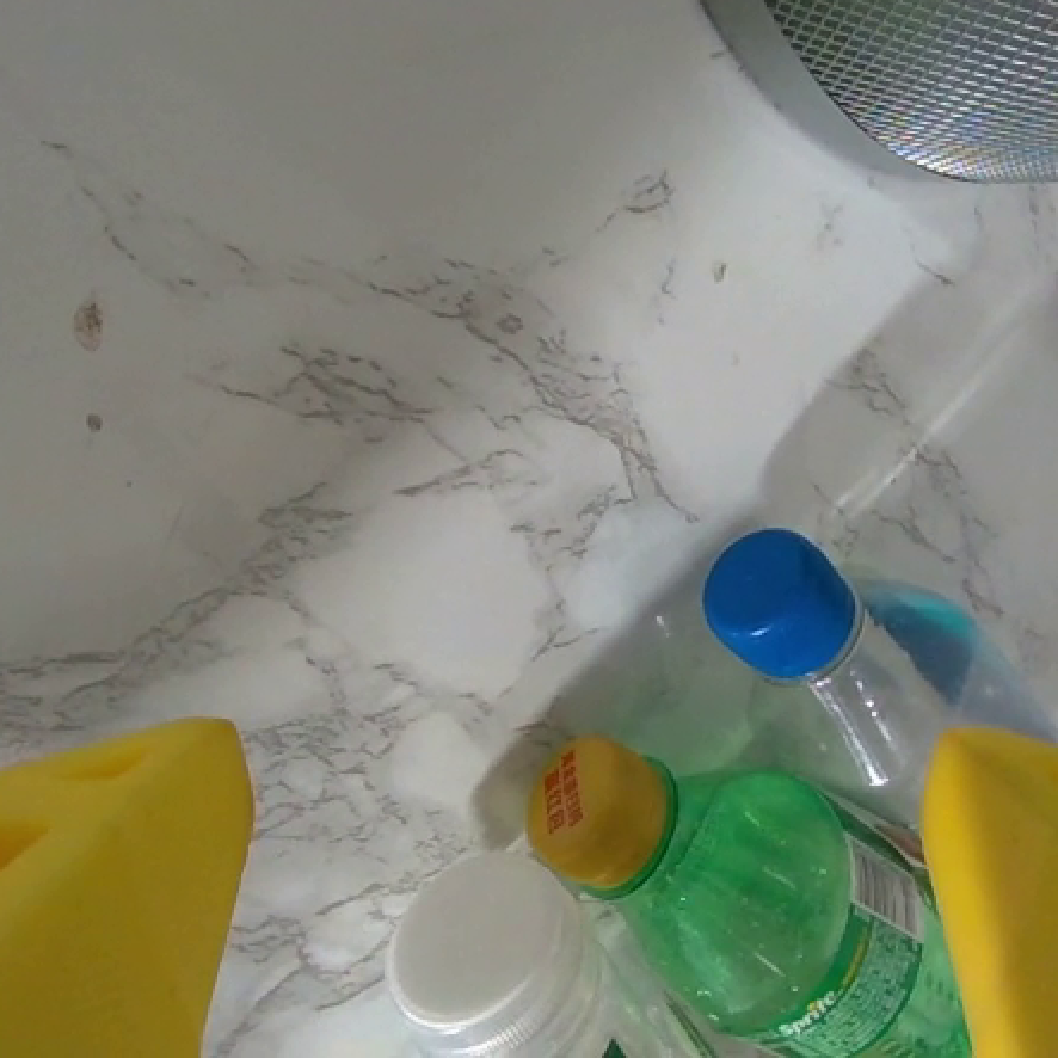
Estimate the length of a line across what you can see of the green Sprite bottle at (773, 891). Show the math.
True span ≈ 5.6 cm
Edge pixels: (687, 1001), (839, 807)
Span in pixels = √((839 - 687)² + (1001 - 807)²) = 246 px
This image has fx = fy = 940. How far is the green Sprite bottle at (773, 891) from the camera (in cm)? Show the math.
Depth = focal length · true span / span in pixels = 940 · 5.6 / 246 = 21.4 cm
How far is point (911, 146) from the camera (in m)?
0.214
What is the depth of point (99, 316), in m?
0.152
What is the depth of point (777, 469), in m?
0.246
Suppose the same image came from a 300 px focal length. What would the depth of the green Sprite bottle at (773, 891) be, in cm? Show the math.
Depth = focal length · true span / span in pixels = 300 · 5.6 / 246 = 6.8 cm
